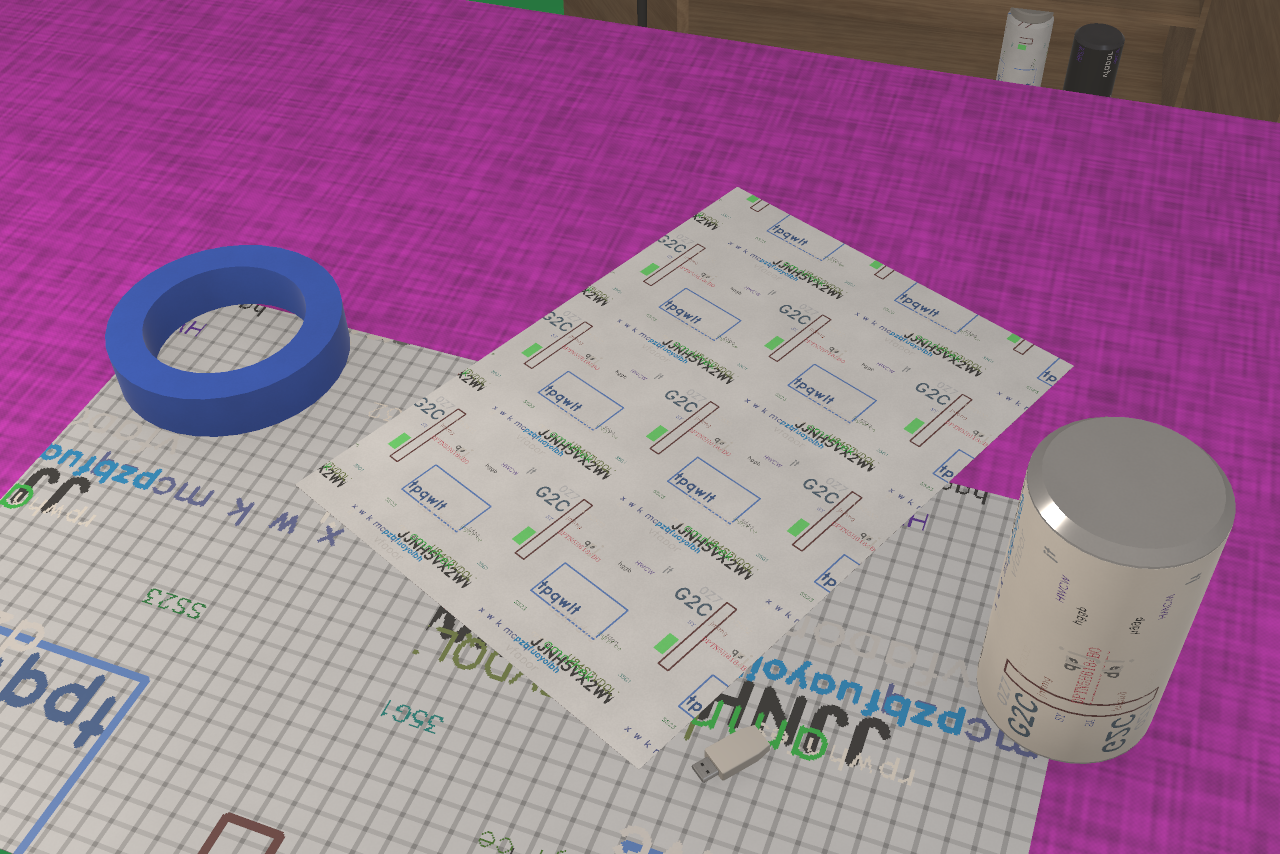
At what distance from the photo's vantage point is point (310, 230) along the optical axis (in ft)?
2.540

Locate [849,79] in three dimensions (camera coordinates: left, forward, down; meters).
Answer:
(-0.124, 0.867, -0.206)

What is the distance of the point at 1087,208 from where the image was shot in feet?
2.545

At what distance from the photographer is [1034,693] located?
51.8cm

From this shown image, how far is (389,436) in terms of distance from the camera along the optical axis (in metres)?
0.665

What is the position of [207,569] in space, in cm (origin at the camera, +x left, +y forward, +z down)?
(18.1, 61.2, 6.0)

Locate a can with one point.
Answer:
[1100, 585]

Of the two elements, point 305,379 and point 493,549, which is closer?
point 493,549

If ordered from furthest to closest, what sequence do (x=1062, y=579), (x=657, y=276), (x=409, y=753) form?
(x=657, y=276) → (x=409, y=753) → (x=1062, y=579)

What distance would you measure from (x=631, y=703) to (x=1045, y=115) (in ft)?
1.512

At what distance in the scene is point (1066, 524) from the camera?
0.463 metres

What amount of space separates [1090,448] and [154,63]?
64.7 centimetres

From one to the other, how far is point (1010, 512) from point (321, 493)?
29.9 centimetres

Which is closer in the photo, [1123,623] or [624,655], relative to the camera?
[1123,623]

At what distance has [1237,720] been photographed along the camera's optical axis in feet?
1.813

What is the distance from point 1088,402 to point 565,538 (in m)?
0.251

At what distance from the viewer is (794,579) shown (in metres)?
0.603

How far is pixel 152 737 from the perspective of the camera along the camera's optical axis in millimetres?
555
